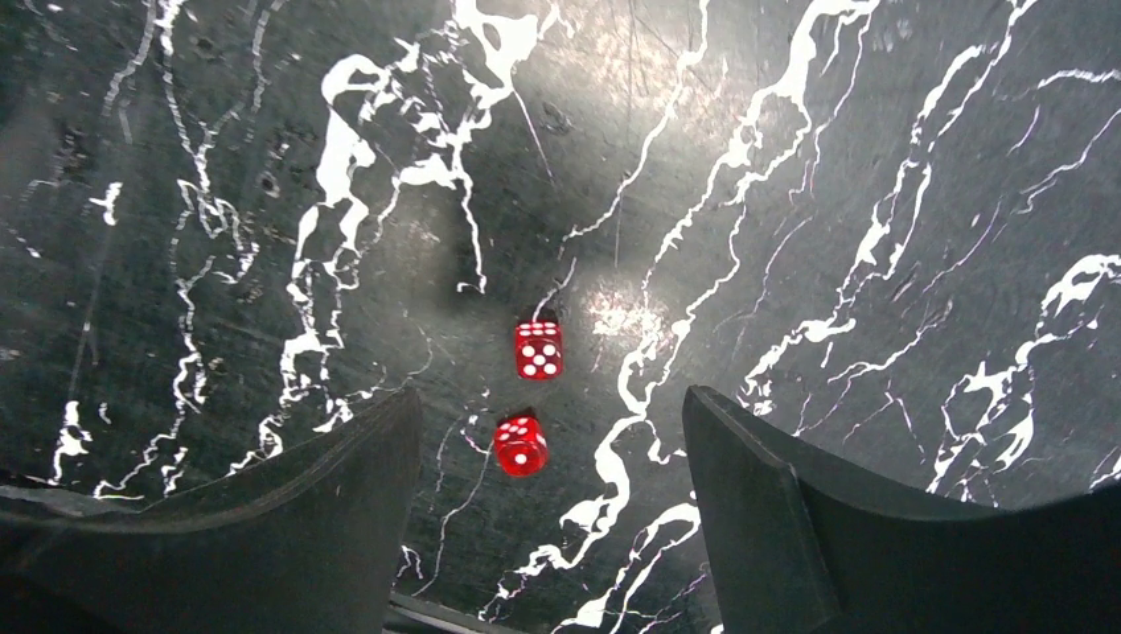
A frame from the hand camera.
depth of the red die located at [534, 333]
215 mm
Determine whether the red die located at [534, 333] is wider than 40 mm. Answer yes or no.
no
